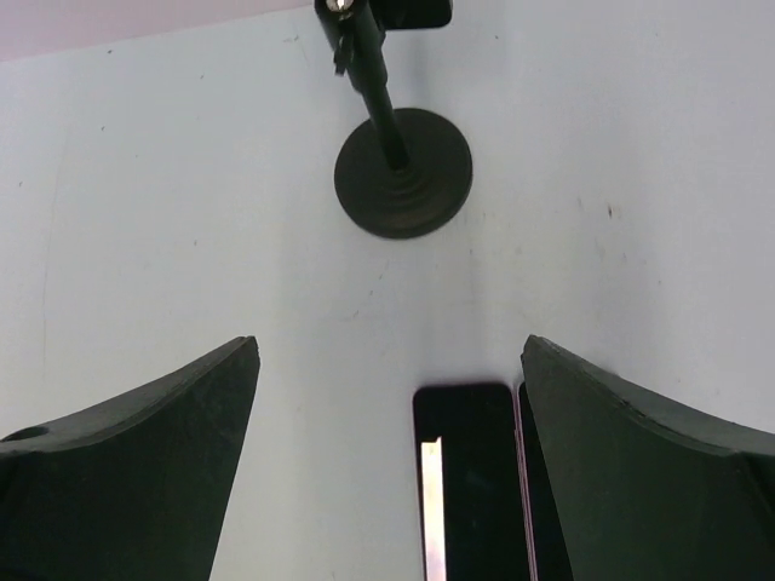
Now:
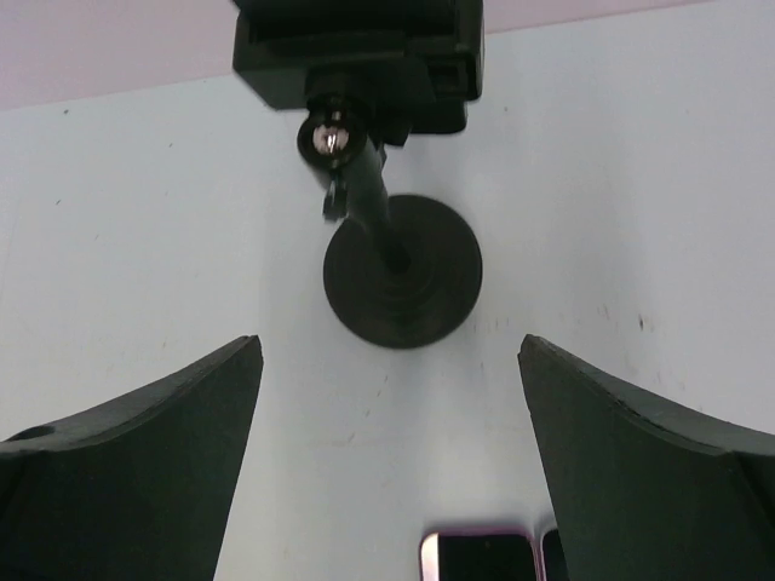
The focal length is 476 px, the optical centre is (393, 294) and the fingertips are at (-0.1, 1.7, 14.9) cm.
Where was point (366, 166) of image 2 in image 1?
[367, 28]
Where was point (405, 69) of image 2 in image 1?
out of view
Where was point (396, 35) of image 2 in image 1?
out of view
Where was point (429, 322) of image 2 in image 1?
[424, 215]
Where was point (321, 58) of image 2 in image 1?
out of view
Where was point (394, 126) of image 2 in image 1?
[389, 9]
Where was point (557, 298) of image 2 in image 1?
[538, 194]
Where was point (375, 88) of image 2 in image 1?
out of view
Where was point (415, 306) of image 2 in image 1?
[412, 200]
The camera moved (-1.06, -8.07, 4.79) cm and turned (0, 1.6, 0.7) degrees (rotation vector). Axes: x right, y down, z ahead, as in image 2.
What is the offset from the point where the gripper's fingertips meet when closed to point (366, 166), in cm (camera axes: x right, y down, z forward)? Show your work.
Match in image 1: (367, 28)
Lens distortion: small
With the camera's turn undone = (367, 28) rotated by (0, -1.6, -0.7) degrees = (350, 28)
Shift in y = 28 - 166 = -138 px
Pixels from centre = 28 - 294 = -266 px
Depth = (focal length × move down - pixels from centre × move ahead) / shift = (476 × (-8.07) - (-266) × 4.79) / (-138) = (-3841.32 - (-1274.14)) / (-138) = -2567.18 / (-138) = 18.6 cm
Right of the camera = (x - centre x) × depth / focal length = (366 - 393) × 18.6 / 476 = -1.1 cm
Down from the camera = (y - centre y) × depth / focal length = (166 - 294) × 18.6 / 476 = -5.0 cm
Offset = (right, down, depth) - fingertips = (-1.1, -5.0, 18.6) - (-0.1, 1.7, 14.9) = (-1.0, -6.7, 3.7) cm
Between the fingers? no
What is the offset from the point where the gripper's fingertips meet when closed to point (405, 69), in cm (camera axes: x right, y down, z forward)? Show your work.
Match in image 1: out of view, so can't triangulate
Estimated depth ≈ 16.4 cm
Right of the camera = (x - centre x) × depth / focal length = (405 - 393) × 16.4 / 476 = 0.4 cm
Down from the camera = (y - centre y) × depth / focal length = (69 - 294) × 16.4 / 476 = -7.8 cm
Offset = (right, down, depth) - fingertips = (0.4, -7.8, 16.4) - (-0.1, 1.7, 14.9) = (0.5, -9.5, 1.5) cm
Between the fingers? no
